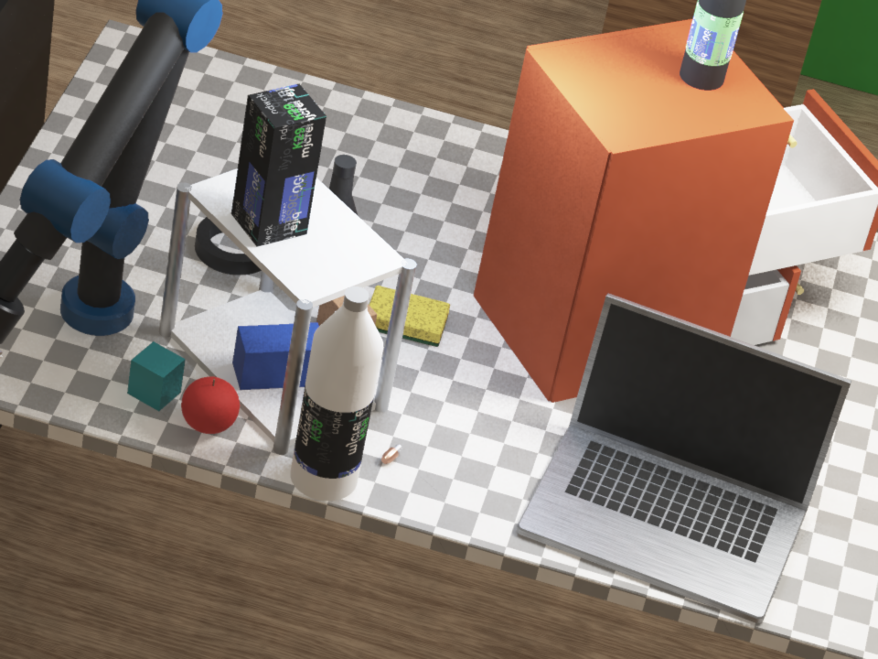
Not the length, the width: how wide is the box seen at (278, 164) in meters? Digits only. 0.10
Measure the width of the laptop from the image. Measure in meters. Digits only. 0.33
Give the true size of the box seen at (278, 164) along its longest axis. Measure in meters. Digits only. 0.21
